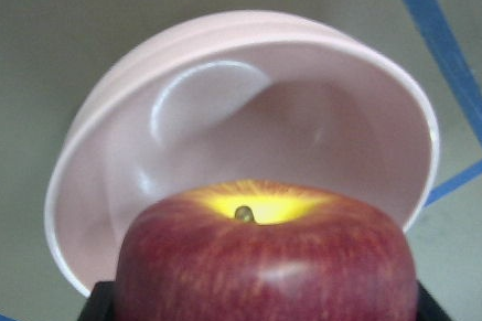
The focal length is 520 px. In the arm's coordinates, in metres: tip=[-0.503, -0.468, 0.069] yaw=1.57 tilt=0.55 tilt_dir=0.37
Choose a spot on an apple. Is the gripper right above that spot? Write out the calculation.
Apple: pixel (265, 308)
Spot straight below the gripper: (208, 154)
Error right in the image ≈ -0.007 m (as if seen from straight overhead; perspective puts the point's pixel right of the landing spot)
Error up in the image ≈ 0.042 m (as if seen from straight overhead; perspective puts the point's pixel below the landing spot)
Image right, in the arm's axes = (cos(yaw), sin(yaw)) = (cos(1.57), sin(1.57)) = (0.001, 1.000)
Image up, in the arm's axes = (-sin(yaw), cos(yaw)) = (-1.000, 0.001)
Move = error right * image right + error up * image up = -0.007 * (0.001, 1.000) + 0.042 * (-1.000, 0.001) = (-0.042, -0.007) m
Goal = tip + move = (-0.503, -0.468) + (-0.042, -0.007) = (-0.545, -0.475) m
Distance to move = sqrt((-0.042)^2 + (-0.007)^2) = 0.043 m
Lined up (within 0.02 m)? 0.043 >= 0.02, so no
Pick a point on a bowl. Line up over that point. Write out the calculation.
Bowl: pixel (220, 108)
Spot straight below the gripper: (208, 154)
Error right in the image ≈ 0.005 m
Error up in the image ≈ 0.022 m
Image right, in the arm's axes = (cos(yaw), sin(yaw)) = (cos(1.57), sin(1.57)) = (0.001, 1.000)
Image up, in the arm's axes = (-sin(yaw), cos(yaw)) = (-1.000, 0.001)
Move = error right * image right + error up * image up = 0.005 * (0.001, 1.000) + 0.022 * (-1.000, 0.001) = (-0.022, 0.005) m
Goal = tip + move = (-0.503, -0.468) + (-0.022, 0.005) = (-0.525, -0.463) m
Distance to move = sqrt((-0.022)^2 + 0.005^2) = 0.023 m
Lined up before moving (within 0.02 m)? 0.023 >= 0.02, so no
